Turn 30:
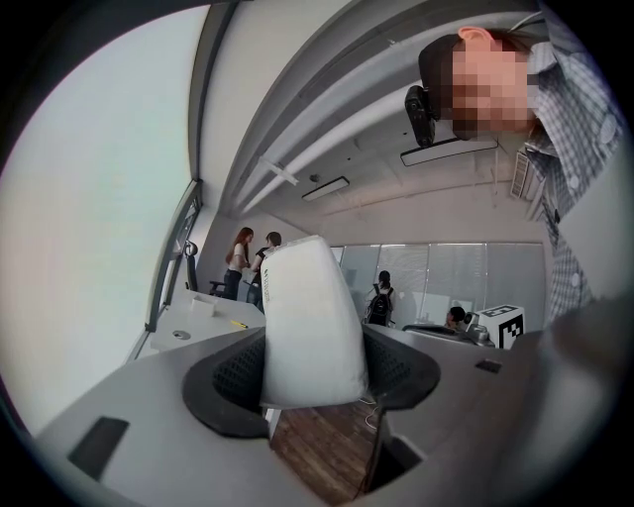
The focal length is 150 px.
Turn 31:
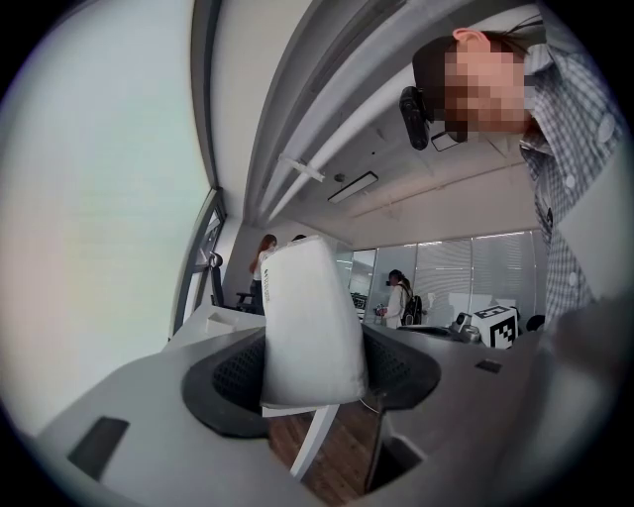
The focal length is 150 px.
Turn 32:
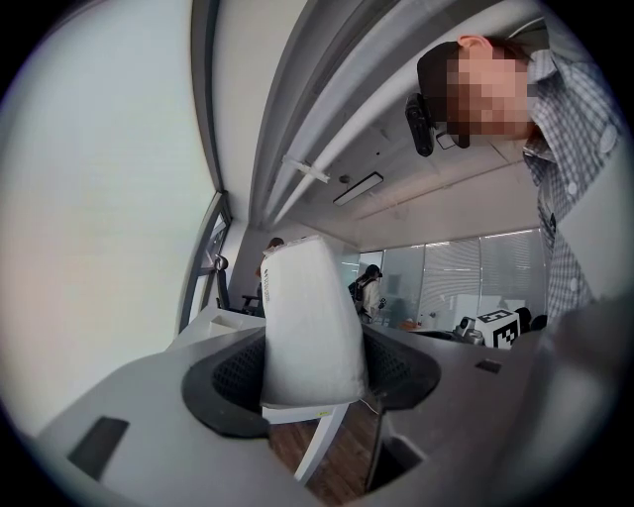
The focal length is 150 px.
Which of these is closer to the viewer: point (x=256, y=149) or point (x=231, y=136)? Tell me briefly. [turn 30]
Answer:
Should be point (x=231, y=136).
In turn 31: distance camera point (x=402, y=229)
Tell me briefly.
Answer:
Its depth is about 321.5 cm.
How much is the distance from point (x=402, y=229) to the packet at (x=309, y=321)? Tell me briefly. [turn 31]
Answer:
Approximately 382.2 cm.
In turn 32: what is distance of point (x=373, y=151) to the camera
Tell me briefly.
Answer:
218.4 cm, roughly.
